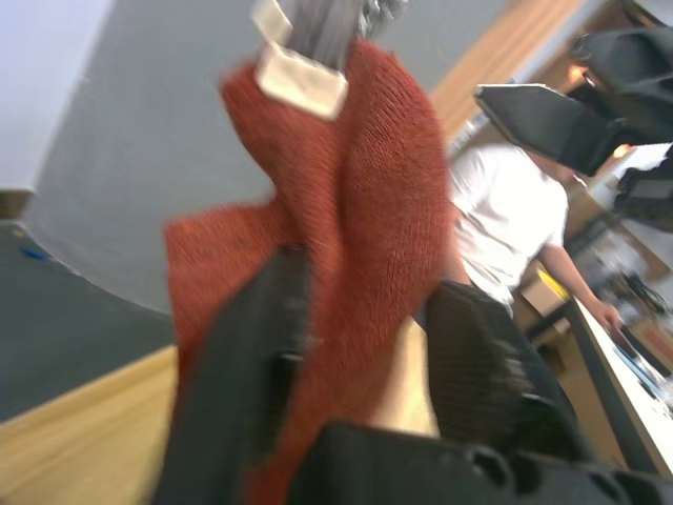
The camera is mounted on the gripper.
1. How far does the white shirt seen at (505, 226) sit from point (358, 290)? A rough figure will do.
Somewhere around 107 cm.
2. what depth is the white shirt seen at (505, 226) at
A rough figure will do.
Maybe 107 cm.
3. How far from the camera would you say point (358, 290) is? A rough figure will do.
It's about 10 cm away.
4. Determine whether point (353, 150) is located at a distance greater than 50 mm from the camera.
Yes.
